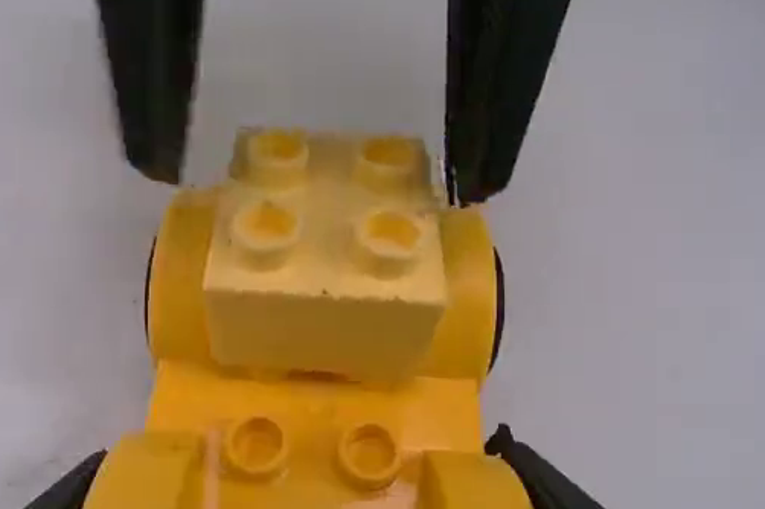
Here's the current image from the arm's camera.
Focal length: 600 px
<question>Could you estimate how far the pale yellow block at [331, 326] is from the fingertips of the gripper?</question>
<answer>3 cm.</answer>
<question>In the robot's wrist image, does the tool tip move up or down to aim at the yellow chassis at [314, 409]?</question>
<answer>Up.</answer>
